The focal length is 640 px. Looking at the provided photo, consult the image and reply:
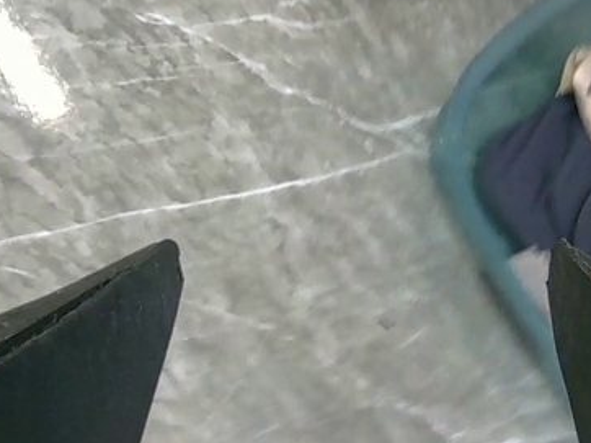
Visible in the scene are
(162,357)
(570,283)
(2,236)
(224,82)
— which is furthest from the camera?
(224,82)

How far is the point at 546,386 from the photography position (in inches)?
18.95

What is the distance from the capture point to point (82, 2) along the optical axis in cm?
36.7

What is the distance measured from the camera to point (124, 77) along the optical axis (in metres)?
0.374

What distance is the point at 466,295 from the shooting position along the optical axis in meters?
0.456

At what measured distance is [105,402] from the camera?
4.66 inches

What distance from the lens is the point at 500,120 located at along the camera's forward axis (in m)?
0.459

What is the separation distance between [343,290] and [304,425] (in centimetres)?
8.6

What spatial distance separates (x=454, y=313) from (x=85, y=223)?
0.251 meters

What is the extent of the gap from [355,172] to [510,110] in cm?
13.5

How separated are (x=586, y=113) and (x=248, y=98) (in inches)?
9.78

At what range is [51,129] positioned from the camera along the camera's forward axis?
0.360 meters

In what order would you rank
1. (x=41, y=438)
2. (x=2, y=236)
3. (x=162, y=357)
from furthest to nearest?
(x=2, y=236), (x=162, y=357), (x=41, y=438)

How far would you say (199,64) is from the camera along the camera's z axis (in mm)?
390

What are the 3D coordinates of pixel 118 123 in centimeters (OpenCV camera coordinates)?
(-9.8, -5.5, 37.2)

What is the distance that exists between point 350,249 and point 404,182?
0.202ft

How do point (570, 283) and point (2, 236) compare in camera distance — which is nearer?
point (570, 283)

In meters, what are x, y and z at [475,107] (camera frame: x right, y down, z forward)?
(0.129, -0.082, 0.444)

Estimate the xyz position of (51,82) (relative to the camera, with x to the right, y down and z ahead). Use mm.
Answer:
(-130, -75, 360)

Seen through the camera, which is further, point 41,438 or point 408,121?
point 408,121

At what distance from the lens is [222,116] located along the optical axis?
39.5 centimetres

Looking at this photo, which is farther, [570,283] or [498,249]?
[498,249]

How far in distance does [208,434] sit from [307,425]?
0.203ft
